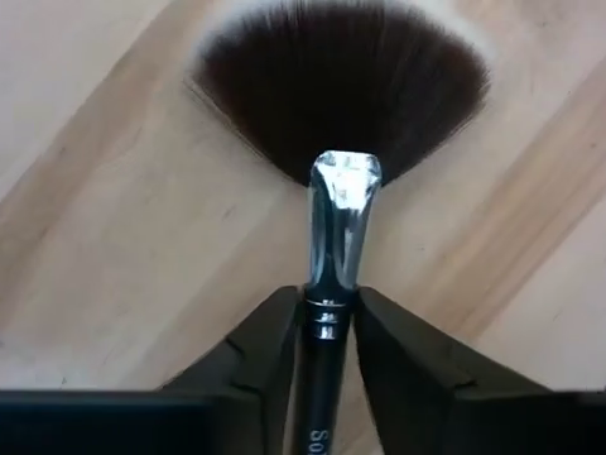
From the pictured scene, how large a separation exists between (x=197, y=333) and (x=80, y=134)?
0.050 m

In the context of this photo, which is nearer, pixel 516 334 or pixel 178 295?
pixel 178 295

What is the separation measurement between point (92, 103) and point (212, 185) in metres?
0.028

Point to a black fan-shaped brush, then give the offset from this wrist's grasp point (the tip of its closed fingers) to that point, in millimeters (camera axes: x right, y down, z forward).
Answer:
(341, 89), offset (2, -50, -21)

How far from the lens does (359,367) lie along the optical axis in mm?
106

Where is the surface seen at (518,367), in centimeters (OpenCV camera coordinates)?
(6.4, 4.2, 12.3)

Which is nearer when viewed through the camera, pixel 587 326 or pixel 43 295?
pixel 43 295

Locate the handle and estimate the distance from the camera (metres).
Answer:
(325, 331), 0.091 metres

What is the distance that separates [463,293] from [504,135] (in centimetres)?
4.2

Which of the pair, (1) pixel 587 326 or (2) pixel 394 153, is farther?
(1) pixel 587 326

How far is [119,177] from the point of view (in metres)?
0.083

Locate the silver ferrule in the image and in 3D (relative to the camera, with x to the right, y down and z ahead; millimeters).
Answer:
(337, 215), at (7, -2, 85)

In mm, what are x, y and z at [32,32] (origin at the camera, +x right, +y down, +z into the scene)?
(-50, -36, 73)

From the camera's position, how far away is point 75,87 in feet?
0.251

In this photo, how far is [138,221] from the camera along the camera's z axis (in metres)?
0.086

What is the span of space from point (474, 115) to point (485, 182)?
1.7 centimetres

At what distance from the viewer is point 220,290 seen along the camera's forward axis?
94mm

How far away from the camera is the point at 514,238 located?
0.361ft

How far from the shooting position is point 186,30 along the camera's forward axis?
7.9 cm

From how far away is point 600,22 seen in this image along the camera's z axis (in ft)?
0.328
